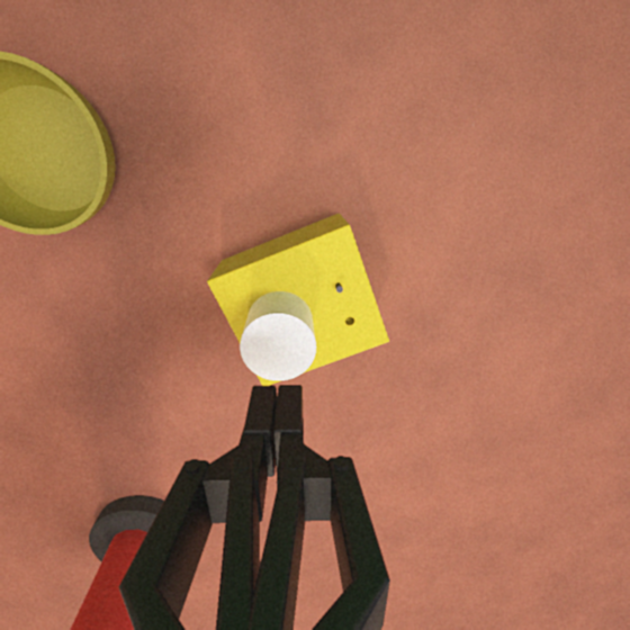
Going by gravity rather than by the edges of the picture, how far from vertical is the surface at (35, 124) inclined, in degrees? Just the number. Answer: 90
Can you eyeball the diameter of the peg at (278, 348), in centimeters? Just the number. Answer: 4
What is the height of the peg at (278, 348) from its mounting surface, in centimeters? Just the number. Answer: 4
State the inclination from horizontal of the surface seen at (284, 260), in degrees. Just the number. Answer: 0
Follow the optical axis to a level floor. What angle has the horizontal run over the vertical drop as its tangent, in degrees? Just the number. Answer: 23
